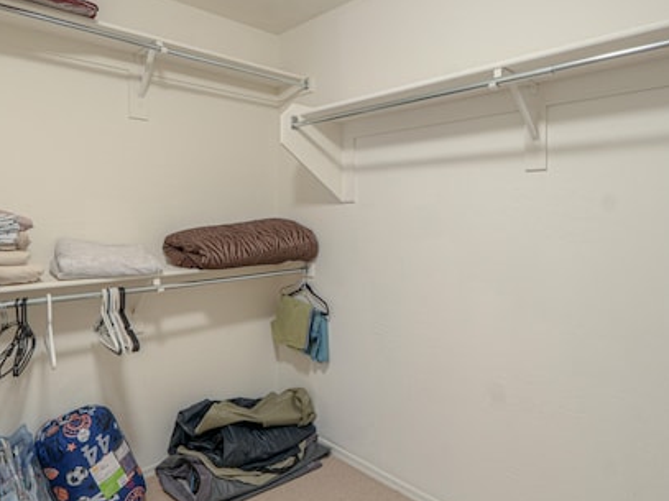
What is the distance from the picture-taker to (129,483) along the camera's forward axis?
218cm

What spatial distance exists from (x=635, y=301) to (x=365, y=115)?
4.72 ft

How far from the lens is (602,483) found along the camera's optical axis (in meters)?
1.53

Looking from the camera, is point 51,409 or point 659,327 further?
point 51,409

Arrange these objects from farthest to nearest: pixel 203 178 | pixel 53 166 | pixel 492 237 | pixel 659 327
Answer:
pixel 203 178 > pixel 53 166 > pixel 492 237 > pixel 659 327

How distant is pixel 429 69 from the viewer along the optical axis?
1953 mm

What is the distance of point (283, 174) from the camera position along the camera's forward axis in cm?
285

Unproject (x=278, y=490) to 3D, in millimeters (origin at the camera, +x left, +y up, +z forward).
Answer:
(235, -1093, 2342)

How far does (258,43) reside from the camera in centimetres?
278

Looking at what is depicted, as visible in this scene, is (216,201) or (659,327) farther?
(216,201)

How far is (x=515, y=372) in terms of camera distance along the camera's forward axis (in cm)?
175

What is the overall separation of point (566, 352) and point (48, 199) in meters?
2.18

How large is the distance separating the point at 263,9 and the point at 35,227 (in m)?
1.49

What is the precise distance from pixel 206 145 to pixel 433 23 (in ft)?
4.47

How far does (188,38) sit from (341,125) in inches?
36.3

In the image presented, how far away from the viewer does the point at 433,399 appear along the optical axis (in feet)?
6.83

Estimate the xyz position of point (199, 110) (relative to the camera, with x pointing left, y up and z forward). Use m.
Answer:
(0.70, 0.75, 2.59)

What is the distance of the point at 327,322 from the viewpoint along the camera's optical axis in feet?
8.57

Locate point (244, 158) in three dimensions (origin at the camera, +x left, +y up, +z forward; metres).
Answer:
(0.50, 0.53, 2.78)

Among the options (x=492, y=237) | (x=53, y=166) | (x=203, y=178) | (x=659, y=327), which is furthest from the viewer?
(x=203, y=178)

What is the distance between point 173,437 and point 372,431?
0.98 metres

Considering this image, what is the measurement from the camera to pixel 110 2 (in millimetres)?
2293
